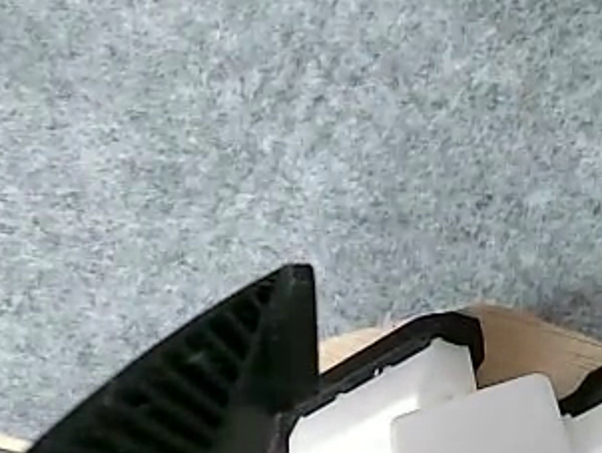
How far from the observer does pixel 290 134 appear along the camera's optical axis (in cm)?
21.0

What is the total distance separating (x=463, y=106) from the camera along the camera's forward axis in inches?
8.05

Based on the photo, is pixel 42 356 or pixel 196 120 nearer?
pixel 196 120

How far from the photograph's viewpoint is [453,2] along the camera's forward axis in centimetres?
19.0

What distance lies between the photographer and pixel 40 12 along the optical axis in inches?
7.62

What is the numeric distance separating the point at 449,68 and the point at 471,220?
41 millimetres

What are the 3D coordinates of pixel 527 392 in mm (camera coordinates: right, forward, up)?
(55, 220, -40)

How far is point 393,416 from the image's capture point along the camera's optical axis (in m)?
0.240

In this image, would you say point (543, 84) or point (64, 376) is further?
point (64, 376)

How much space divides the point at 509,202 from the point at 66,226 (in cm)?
10.8

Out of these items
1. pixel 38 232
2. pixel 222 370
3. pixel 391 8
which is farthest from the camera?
pixel 38 232

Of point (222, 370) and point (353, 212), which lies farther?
point (353, 212)

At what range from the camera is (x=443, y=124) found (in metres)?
0.207

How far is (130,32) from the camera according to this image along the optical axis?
7.71 inches

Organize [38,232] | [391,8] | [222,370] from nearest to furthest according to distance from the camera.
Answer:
[222,370]
[391,8]
[38,232]

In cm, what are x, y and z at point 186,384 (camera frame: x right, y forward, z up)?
(-1.3, 10.6, -1.8)

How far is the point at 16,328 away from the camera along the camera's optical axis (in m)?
0.244

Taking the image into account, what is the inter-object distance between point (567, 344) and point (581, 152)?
0.060 meters

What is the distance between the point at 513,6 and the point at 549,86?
2.2 centimetres

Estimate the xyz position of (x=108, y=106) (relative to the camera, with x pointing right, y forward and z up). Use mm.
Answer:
(-43, 206, 27)

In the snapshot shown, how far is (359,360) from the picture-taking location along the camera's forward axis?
0.251 metres

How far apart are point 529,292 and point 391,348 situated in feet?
0.131

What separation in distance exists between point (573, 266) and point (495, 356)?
0.036 metres
